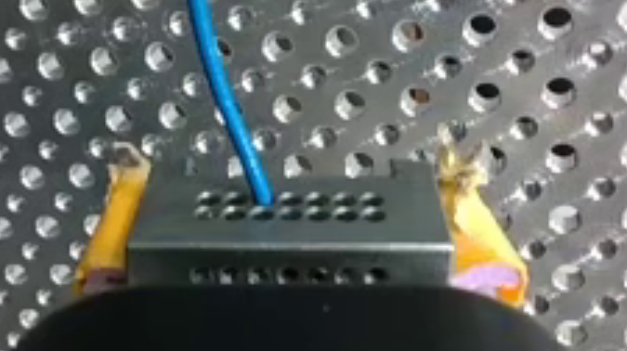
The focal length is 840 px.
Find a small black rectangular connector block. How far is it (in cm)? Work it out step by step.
Pixel: (349, 229)
Edges: (137, 222), (444, 222)
Size in the image = 444 − 137 = 307 px
True size ≈ 4.0 cm
Depth = focal length × true size ÷ size in the image = 840 × 4.0 ÷ 307 = 10.9 cm
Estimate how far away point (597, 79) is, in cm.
23.0
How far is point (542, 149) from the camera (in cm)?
24.2
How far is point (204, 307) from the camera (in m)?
0.087
